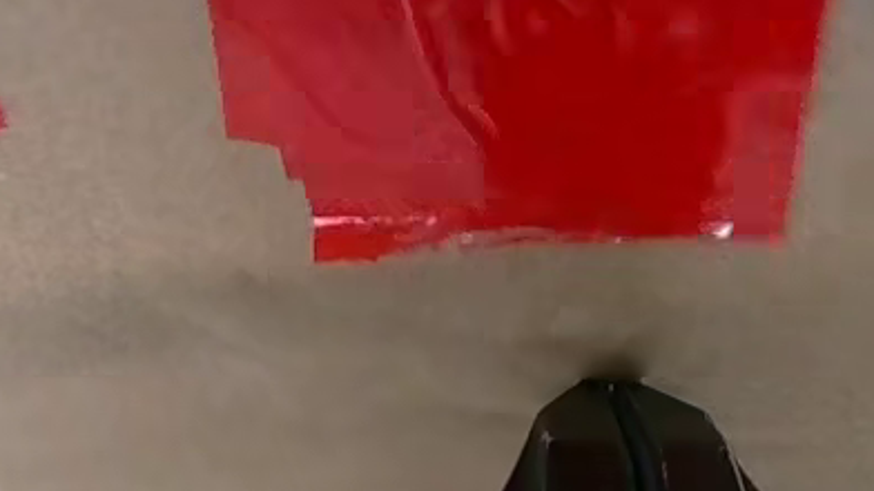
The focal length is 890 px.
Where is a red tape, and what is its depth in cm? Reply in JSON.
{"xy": [509, 7], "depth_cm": 6.2}
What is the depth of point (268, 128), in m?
0.07
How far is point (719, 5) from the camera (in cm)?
6.3
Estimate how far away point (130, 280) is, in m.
0.08
